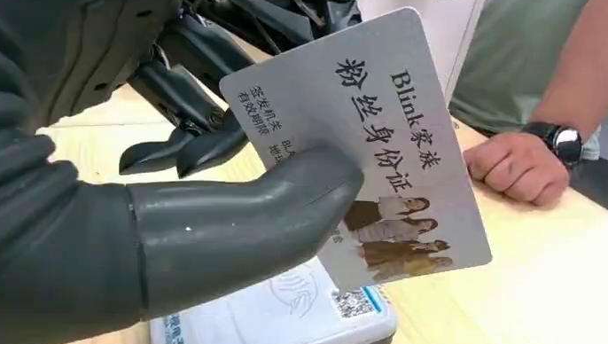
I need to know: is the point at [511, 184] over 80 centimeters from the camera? No
